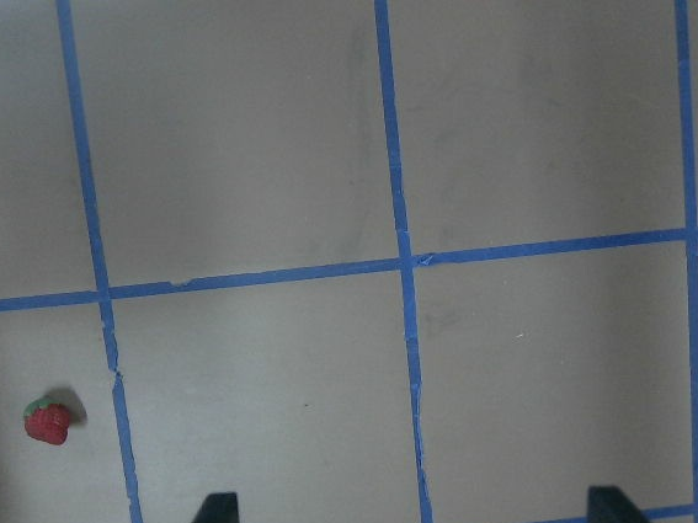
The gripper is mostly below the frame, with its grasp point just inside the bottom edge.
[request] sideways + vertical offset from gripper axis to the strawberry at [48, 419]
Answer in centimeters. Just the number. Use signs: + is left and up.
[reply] +25.8, -6.4
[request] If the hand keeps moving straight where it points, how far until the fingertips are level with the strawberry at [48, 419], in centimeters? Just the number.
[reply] 26.9
